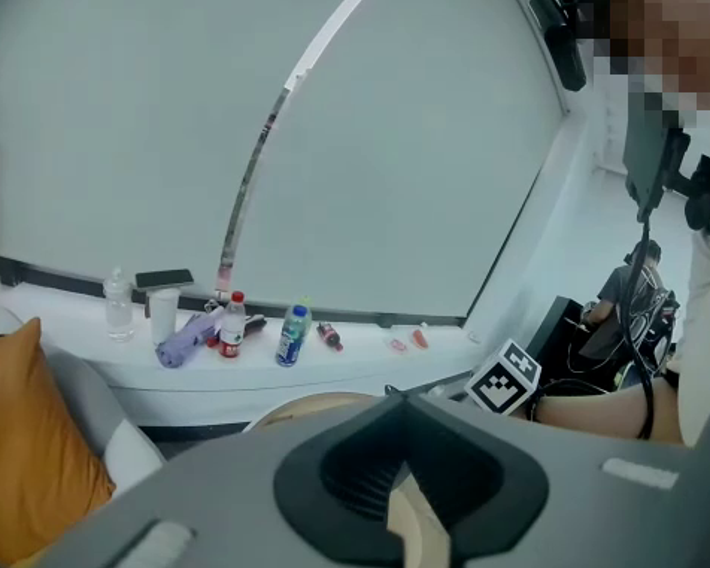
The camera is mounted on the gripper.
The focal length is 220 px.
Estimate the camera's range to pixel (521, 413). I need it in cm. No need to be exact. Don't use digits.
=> twenty-three centimetres
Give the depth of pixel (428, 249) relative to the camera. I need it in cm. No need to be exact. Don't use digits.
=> one hundred fifteen centimetres
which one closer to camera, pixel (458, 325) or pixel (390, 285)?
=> pixel (390, 285)
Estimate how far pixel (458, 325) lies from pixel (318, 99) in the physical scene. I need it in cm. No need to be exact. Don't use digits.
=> one hundred eighty-five centimetres
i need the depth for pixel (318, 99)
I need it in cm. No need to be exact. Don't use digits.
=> sixty-one centimetres
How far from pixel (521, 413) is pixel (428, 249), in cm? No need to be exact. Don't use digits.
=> one hundred centimetres
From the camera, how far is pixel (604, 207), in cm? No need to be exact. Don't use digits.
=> one hundred fifty centimetres
